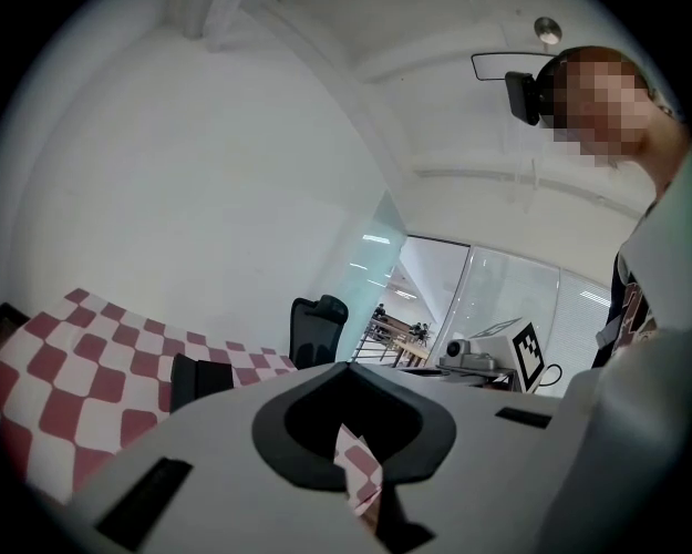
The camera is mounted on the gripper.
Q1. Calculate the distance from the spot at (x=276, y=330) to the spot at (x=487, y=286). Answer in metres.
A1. 2.238 m

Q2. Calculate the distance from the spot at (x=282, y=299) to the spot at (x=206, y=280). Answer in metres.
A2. 0.575 m

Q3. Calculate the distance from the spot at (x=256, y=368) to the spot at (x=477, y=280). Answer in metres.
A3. 2.194 m

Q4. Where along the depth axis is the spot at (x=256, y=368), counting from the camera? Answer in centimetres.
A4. 47.0 cm

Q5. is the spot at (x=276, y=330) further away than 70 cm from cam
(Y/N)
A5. Y

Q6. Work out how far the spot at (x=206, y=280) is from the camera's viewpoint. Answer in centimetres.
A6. 85.2 cm

